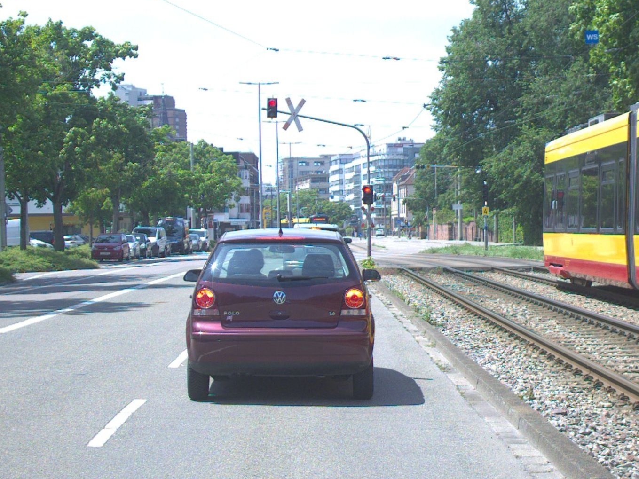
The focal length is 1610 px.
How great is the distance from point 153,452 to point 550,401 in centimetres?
377

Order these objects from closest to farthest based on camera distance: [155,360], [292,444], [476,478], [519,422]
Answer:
[476,478] → [292,444] → [519,422] → [155,360]

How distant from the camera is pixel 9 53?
51.1 metres

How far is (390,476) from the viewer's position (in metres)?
9.74

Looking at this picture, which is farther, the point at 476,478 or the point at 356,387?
the point at 356,387

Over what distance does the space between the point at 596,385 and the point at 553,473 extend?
18.3 feet

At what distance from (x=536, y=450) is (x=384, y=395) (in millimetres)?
2683

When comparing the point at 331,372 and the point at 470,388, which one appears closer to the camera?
the point at 331,372

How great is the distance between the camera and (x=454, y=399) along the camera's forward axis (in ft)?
46.0

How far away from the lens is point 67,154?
72.0 metres

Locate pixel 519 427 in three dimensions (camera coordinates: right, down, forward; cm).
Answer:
(152, 142, 1218)

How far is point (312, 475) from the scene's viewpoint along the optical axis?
9.95 meters

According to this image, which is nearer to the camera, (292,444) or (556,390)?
(292,444)

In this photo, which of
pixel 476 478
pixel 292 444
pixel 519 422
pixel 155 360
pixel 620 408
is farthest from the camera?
pixel 155 360

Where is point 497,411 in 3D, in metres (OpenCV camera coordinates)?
(1.47, 1.40, 13.23)

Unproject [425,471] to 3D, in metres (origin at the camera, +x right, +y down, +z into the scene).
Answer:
(0.66, 1.43, 10.00)

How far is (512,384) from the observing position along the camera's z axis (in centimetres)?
1456

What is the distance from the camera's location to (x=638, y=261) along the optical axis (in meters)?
27.7

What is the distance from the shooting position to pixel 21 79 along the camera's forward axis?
51991 mm

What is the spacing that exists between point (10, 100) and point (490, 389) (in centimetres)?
3774

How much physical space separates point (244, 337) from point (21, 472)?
3.46m

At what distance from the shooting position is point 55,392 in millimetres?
14557

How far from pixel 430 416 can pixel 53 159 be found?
59114 mm
